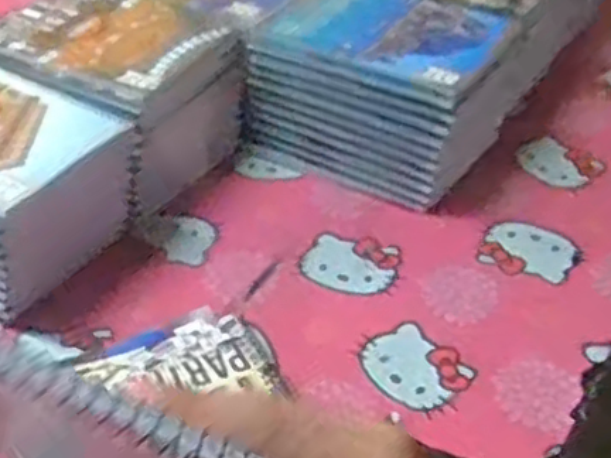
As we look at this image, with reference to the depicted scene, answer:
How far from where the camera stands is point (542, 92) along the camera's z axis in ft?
3.069

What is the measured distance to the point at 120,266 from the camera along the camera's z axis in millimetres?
757

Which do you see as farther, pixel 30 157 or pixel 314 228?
pixel 314 228

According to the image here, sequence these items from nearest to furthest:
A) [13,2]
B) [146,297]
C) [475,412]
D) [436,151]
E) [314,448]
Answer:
[314,448] < [475,412] < [146,297] < [436,151] < [13,2]

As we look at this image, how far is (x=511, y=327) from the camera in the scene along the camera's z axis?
728 millimetres

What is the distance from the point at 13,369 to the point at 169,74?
289 mm

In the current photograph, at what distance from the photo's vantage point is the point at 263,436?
0.261m

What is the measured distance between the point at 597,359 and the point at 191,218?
1.167ft

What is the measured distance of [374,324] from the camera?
2.370ft

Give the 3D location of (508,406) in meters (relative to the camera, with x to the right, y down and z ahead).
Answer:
(0.148, 0.131, 0.666)

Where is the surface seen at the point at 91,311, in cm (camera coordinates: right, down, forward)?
(-17.4, 6.7, 70.9)

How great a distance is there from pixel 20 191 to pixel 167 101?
0.186 meters

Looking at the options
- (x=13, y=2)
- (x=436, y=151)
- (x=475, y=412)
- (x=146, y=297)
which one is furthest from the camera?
(x=13, y=2)

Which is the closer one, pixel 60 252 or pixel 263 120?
pixel 60 252

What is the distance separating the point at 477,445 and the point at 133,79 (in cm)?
40.8

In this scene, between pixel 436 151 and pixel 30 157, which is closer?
pixel 30 157

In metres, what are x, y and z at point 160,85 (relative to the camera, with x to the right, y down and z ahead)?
(-0.124, -0.121, 0.771)

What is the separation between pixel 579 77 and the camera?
0.993 m

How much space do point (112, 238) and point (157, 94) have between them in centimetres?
12.8

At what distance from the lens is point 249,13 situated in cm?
87.2

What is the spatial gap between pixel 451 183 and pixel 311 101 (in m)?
0.155

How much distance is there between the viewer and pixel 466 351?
27.78 inches

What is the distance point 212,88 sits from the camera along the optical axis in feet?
2.753
